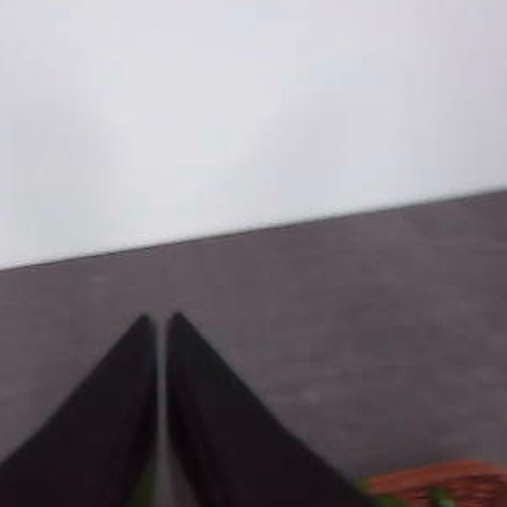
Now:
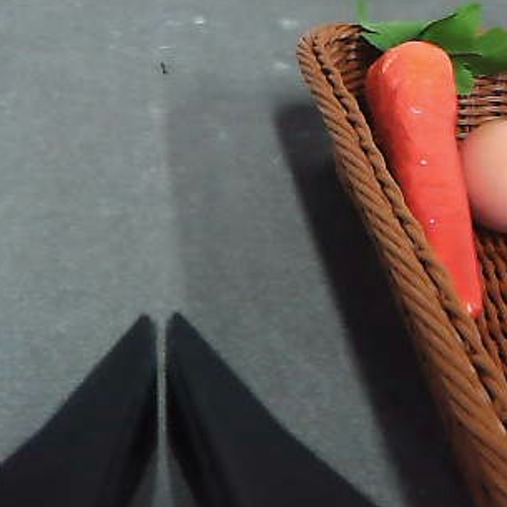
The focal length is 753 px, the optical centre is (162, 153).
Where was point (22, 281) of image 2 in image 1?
out of view
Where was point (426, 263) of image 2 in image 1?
out of view
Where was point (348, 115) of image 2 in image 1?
out of view
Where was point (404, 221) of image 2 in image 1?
out of view
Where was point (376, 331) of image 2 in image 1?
out of view
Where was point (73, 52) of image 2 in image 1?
hidden
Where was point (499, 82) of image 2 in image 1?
out of view
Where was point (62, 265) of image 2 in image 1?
out of view
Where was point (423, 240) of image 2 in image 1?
out of view
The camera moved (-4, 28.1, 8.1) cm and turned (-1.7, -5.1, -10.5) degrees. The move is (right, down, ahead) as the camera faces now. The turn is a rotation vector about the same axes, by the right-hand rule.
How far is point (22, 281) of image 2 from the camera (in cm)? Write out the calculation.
Match in image 1: out of view, so can't triangulate
Depth ≈ 30.5 cm
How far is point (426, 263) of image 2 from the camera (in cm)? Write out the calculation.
Match in image 1: out of view, so can't triangulate
Depth ≈ 23.2 cm
